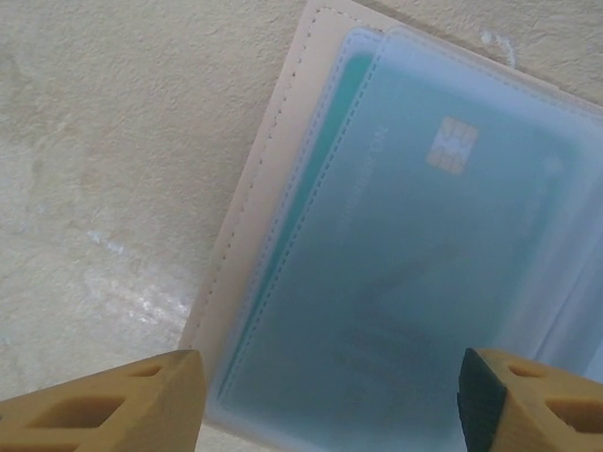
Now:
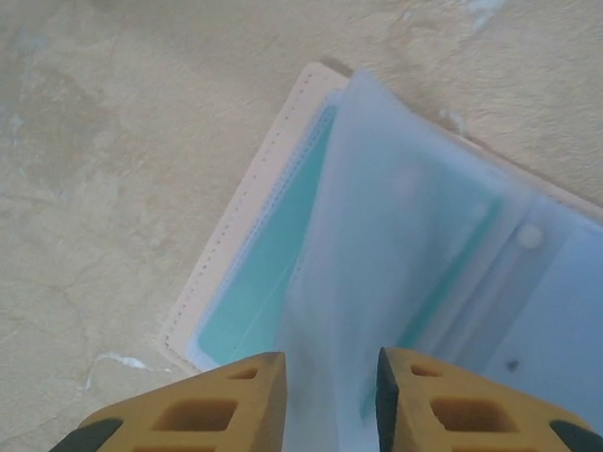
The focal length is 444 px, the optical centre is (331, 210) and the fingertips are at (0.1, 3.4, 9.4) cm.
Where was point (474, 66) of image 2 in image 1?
out of view
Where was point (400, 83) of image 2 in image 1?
out of view
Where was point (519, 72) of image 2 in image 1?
out of view
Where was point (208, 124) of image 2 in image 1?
[157, 65]
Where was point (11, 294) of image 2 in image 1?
out of view
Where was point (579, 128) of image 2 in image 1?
out of view
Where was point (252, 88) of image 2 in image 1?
[216, 10]
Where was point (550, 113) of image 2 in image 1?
out of view
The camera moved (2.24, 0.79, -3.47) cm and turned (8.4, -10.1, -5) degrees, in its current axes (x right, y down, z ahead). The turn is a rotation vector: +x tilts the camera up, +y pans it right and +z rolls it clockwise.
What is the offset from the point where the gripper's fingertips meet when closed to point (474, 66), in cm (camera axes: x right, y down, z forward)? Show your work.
Match in image 1: out of view, so can't triangulate
Depth by eye ≈ 13.0 cm
Right of the camera = (x - centre x) · depth / focal length = (474 - 331) · 13.0 / 444 = 4.2 cm
Down from the camera = (y - centre y) · depth / focal length = (66 - 210) · 13.0 / 444 = -4.2 cm
From the fingertips = (right, down, depth) - fingertips = (4.2, -4.2, 13.0) - (0.1, 3.4, 9.4) = (4.1, -7.6, 3.6) cm
Between the fingers? no
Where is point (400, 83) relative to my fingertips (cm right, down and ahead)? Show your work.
Match in image 1: out of view, so can't triangulate
Depth by eye ≈ 13.5 cm
Right of the camera = (x - centre x) · depth / focal length = (400 - 331) · 13.5 / 444 = 2.1 cm
Down from the camera = (y - centre y) · depth / focal length = (83 - 210) · 13.5 / 444 = -3.9 cm
From the fingertips = (right, down, depth) - fingertips = (2.1, -3.9, 13.5) - (0.1, 3.4, 9.4) = (2.0, -7.3, 4.1) cm
Between the fingers? no
